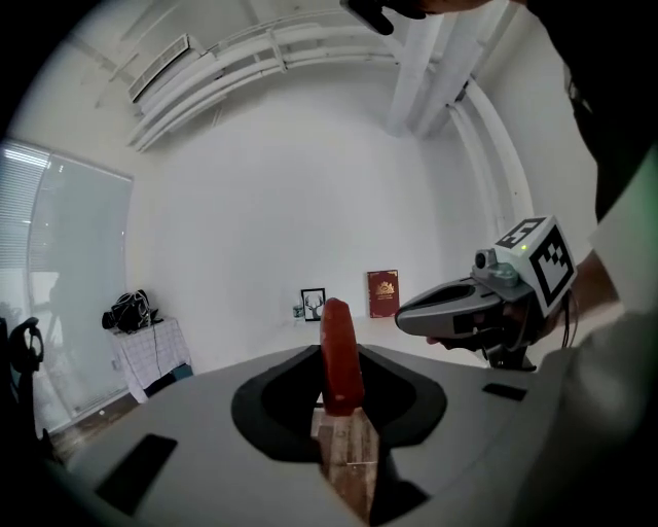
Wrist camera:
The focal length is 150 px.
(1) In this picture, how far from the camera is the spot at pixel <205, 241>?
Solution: 40.8 in
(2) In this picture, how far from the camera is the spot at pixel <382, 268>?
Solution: 36.1 in
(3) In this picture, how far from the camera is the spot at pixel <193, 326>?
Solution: 42.0 in
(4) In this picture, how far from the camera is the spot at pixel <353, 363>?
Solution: 3.1 in
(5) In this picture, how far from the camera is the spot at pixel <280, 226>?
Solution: 38.5 in
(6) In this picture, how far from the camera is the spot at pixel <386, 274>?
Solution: 34.1 in
